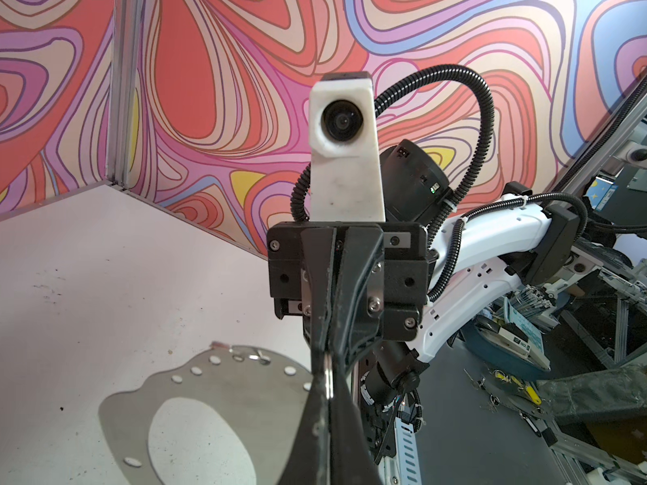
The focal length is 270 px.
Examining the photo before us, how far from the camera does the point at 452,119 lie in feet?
1.937

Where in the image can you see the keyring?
[255, 356]

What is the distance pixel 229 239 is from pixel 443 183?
694 millimetres

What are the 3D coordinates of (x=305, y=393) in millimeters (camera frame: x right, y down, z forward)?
(-31, 250, 487)

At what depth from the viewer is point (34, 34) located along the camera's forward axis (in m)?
0.470

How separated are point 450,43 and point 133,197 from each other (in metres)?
0.800

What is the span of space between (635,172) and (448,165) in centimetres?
39.4

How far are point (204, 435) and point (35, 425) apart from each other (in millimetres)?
186

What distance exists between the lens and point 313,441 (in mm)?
67

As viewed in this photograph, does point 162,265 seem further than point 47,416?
Yes

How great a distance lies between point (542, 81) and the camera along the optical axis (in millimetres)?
544

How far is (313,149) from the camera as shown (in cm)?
15.2

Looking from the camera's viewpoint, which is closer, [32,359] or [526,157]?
[32,359]

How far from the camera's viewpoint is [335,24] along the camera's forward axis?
0.544 metres

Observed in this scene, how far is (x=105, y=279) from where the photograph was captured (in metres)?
0.497

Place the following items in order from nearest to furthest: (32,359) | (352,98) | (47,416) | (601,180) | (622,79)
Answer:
(352,98), (47,416), (32,359), (622,79), (601,180)

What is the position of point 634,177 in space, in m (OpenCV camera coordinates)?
(0.681, -0.133, 0.580)

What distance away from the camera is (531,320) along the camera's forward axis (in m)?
0.860
